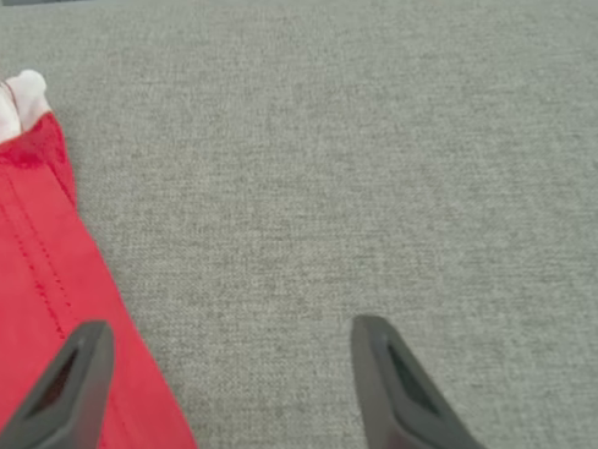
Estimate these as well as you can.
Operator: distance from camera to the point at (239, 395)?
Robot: 0.135m
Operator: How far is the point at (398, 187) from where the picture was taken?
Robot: 0.181m
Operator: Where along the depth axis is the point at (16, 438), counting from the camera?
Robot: 0.071m
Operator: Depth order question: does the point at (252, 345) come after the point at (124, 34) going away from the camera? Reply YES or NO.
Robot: NO
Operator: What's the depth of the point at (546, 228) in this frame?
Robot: 0.174m
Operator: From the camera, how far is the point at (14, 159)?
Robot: 0.164m
